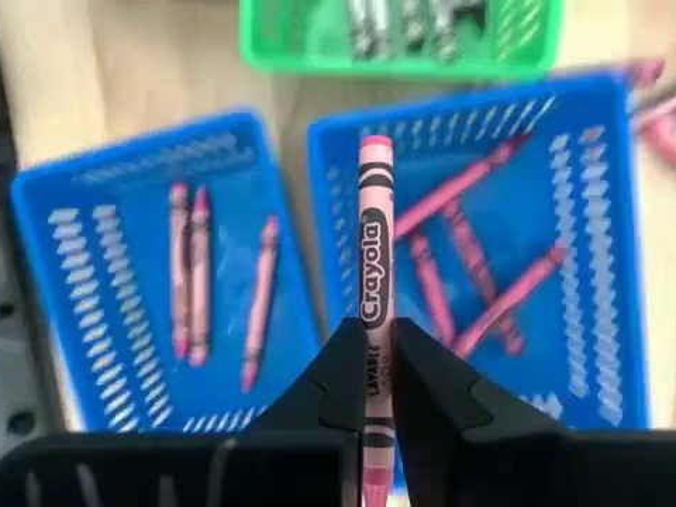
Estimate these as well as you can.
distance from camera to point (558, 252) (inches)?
7.9
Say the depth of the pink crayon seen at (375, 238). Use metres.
0.114
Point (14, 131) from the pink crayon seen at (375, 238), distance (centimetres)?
23.3
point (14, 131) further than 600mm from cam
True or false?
false
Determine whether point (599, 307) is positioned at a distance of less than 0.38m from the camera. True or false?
true
